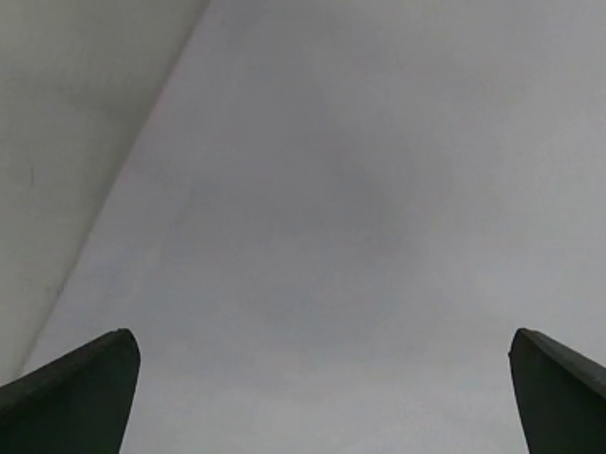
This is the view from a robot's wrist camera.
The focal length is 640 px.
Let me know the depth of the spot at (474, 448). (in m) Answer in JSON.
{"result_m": 0.210}
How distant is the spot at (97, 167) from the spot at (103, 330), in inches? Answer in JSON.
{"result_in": 2.0}
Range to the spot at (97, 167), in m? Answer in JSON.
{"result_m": 0.188}
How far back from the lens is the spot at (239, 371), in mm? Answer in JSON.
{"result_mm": 201}
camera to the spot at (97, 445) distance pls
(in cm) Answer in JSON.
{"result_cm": 12.3}
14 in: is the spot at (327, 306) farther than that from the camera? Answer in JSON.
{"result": false}
